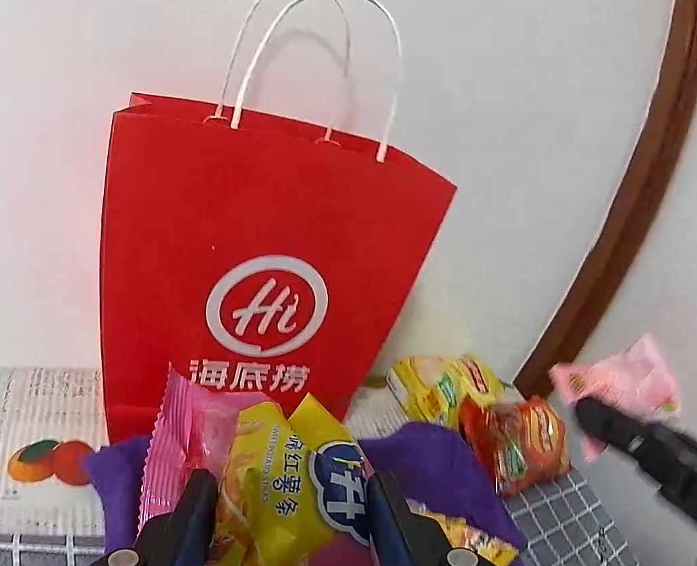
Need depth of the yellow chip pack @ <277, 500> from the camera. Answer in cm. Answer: 9.2cm
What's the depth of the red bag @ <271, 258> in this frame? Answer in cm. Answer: 25.6cm
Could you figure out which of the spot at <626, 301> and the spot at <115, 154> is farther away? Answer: the spot at <626, 301>
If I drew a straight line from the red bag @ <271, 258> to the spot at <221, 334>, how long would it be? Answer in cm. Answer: 6.6cm
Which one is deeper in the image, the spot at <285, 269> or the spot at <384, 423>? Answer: the spot at <384, 423>
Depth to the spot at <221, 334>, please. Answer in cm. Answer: 27.4cm
